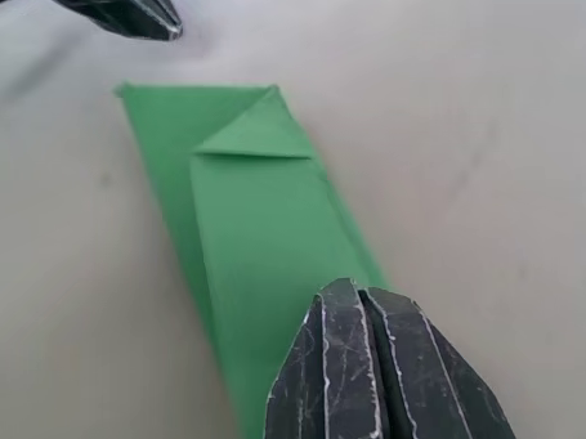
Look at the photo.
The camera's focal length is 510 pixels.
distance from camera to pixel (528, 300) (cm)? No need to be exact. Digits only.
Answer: 12
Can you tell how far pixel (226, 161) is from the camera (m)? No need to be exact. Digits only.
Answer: 0.14
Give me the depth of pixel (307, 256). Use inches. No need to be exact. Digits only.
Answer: 5
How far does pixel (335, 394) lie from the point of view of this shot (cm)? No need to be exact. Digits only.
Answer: 6
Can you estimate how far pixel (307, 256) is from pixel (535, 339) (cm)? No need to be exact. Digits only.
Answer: 6
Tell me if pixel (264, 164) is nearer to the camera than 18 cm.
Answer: yes
